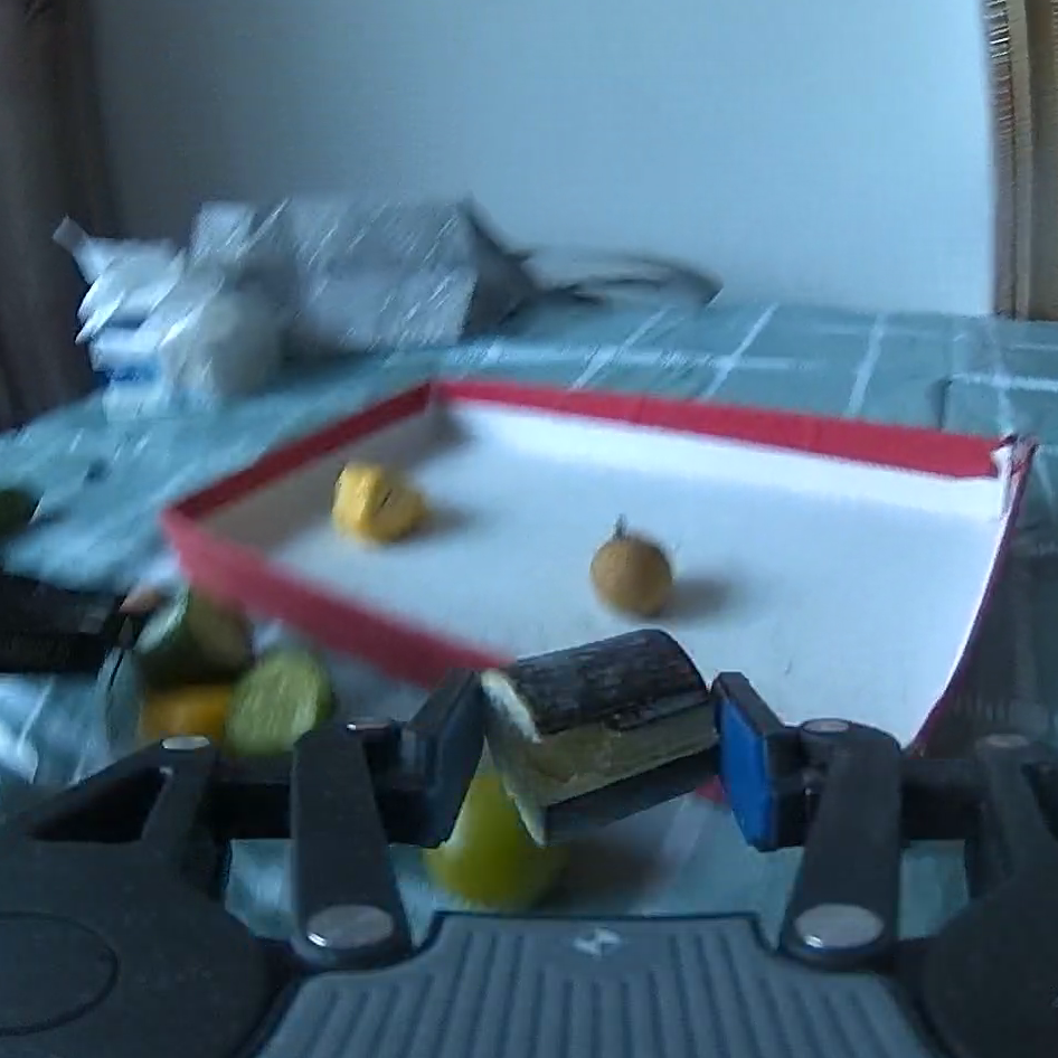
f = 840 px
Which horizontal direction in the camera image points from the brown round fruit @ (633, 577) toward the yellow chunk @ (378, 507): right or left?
Left.

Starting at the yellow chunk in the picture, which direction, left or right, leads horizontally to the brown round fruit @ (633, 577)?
Right.

